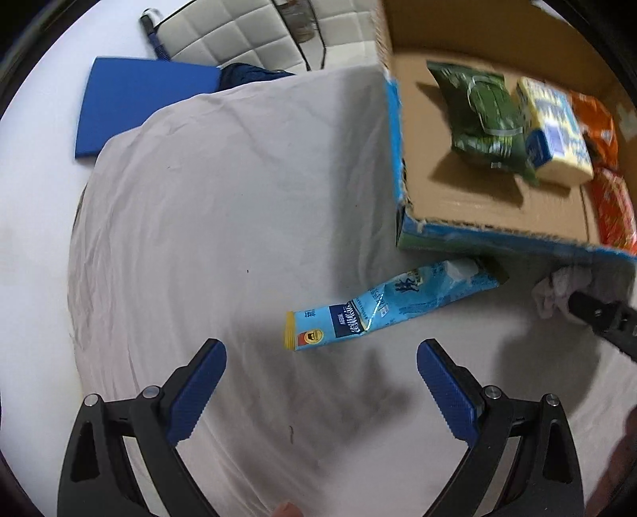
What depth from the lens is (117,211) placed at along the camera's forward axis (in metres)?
0.27

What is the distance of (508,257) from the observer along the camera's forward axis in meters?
0.14

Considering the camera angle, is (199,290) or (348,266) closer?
(348,266)

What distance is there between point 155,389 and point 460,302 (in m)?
0.18

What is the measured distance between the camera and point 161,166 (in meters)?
0.24

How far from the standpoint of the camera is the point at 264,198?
0.642ft

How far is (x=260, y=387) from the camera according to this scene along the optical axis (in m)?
0.18

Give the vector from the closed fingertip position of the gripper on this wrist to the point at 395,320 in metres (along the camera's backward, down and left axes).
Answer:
(-0.025, 0.000, -0.051)

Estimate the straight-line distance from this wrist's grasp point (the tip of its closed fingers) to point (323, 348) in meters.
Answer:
0.04

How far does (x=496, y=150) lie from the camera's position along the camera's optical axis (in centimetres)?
11.8

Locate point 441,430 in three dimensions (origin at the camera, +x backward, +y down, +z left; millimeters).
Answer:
(-136, 121, -91)

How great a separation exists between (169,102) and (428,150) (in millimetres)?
669

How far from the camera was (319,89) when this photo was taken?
19.4 cm

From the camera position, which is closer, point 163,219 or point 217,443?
point 217,443

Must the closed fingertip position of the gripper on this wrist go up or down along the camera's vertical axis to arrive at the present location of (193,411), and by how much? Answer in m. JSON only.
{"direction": "down", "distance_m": 0.019}

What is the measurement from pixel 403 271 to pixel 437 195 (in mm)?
60

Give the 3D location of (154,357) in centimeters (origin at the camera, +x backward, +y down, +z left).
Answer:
(-21.6, 10.0, 18.6)

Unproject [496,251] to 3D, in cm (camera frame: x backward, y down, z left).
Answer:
(-13.5, -1.2, -12.1)

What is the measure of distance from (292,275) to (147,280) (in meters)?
0.18

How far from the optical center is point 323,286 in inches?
6.86

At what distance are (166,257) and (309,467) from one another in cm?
24.7

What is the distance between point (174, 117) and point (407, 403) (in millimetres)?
429

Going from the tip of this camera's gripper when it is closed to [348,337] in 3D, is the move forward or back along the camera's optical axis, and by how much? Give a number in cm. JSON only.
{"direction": "forward", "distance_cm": 3.4}

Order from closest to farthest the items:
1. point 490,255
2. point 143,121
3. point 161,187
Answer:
point 490,255 → point 161,187 → point 143,121

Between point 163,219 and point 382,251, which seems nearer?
point 382,251

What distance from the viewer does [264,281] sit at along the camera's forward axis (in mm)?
188

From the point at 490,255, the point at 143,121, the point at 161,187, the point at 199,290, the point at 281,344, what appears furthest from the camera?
the point at 143,121
